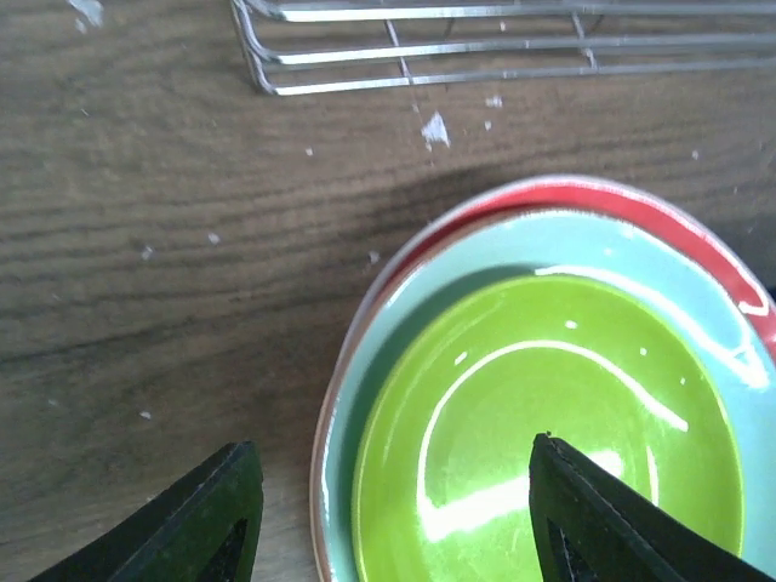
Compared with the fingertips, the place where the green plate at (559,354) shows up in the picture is higher.
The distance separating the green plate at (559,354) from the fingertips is 0.11 metres.
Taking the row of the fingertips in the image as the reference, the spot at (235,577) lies below it.
